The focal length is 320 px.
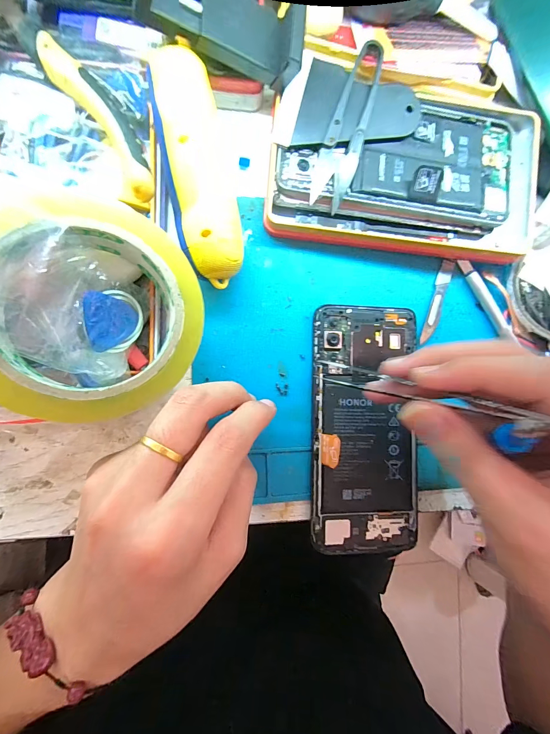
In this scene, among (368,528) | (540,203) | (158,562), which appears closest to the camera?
(158,562)

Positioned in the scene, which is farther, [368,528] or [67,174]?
[368,528]

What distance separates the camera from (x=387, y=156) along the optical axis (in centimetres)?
20.8

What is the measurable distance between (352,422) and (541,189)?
0.690 ft

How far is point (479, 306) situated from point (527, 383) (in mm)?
131

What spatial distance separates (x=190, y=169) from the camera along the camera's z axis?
170 millimetres

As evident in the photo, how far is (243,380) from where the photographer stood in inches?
8.18

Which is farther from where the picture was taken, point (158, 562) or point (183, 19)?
point (183, 19)

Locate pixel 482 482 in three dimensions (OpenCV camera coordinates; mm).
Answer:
(87, 49, 136)

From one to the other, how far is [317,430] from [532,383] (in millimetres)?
115

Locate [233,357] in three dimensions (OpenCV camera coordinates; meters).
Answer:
(-0.027, -0.006, 0.206)

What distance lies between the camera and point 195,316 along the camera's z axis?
0.165 m

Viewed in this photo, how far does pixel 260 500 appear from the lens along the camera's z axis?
0.204m

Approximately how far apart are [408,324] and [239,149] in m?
0.160

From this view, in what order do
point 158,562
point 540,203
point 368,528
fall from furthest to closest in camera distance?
point 540,203 > point 368,528 > point 158,562

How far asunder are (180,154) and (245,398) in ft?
0.433

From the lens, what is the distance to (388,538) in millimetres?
207

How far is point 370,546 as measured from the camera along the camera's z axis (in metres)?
0.205

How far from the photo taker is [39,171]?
17.3cm

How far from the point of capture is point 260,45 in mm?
179

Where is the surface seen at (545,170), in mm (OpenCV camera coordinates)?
(186, -135, 223)

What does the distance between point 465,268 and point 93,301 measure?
9.26 inches

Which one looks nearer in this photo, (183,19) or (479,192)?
(183,19)
